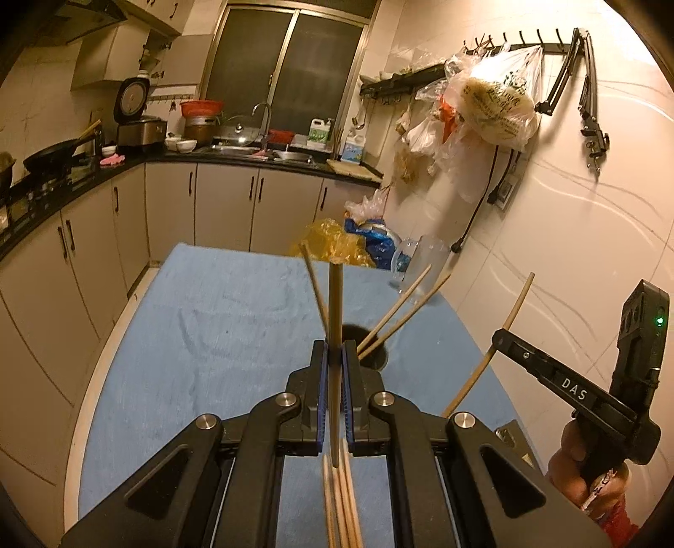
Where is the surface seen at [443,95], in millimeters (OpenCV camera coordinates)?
(302, -512, 533)

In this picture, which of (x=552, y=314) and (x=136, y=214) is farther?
(x=136, y=214)

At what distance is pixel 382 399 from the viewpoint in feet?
0.256

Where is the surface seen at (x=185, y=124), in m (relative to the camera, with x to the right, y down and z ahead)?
(-0.991, -1.037, 1.281)

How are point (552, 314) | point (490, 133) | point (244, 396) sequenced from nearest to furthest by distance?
point (244, 396) < point (552, 314) < point (490, 133)

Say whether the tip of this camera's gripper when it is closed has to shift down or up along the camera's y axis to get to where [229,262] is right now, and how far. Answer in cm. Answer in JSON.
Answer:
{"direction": "up", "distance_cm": 7.4}

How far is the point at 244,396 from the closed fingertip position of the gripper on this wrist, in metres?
0.244

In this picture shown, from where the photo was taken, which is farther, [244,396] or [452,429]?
[244,396]

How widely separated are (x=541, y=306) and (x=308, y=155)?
1.536m

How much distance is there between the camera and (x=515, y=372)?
51.4 cm

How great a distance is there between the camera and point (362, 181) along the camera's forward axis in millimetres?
1407

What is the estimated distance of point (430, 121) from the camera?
0.828 metres

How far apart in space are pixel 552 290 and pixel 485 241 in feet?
0.905

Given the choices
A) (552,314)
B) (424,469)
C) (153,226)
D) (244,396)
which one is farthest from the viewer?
(153,226)

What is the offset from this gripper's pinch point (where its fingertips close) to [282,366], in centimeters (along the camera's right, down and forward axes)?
(-7.7, 9.3, 23.6)

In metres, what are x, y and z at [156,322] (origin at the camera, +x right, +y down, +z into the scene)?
(-0.292, 0.069, 0.350)

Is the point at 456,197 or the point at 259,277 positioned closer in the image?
the point at 259,277

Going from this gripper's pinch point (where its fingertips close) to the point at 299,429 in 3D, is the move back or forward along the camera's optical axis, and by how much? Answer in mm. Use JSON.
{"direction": "back", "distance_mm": 63}

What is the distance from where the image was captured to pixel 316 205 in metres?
1.459

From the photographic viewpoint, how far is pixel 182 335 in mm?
351

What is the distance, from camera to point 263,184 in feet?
4.372

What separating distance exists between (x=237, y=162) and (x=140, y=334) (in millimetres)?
1185

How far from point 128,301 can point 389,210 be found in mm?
1580

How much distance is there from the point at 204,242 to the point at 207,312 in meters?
1.244

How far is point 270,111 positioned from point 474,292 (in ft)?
5.723

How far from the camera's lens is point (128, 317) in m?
1.084

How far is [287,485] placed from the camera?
221 millimetres
